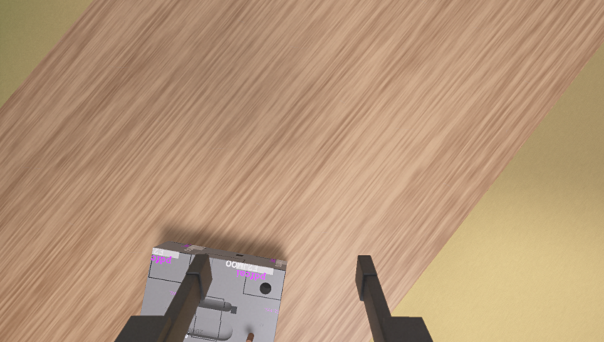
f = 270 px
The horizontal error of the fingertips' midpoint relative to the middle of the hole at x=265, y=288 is 7 cm.
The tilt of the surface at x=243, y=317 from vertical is 90°.
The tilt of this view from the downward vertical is 2°.
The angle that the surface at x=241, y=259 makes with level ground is 89°.
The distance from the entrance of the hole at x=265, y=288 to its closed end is 2 cm.
